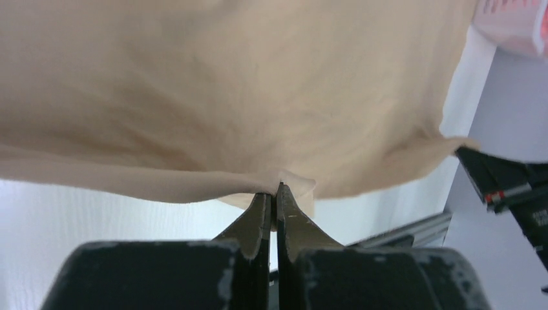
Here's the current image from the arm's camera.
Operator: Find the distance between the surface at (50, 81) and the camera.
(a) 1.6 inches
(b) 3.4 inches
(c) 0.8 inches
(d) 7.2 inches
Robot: (d) 7.2 inches
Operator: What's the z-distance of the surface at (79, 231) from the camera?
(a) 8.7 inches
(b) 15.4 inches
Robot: (a) 8.7 inches
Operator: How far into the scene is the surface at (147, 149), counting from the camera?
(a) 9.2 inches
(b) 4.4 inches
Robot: (a) 9.2 inches
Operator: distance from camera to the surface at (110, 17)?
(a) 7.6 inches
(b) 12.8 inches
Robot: (a) 7.6 inches
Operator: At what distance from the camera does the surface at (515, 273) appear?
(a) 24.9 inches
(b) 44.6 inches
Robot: (a) 24.9 inches
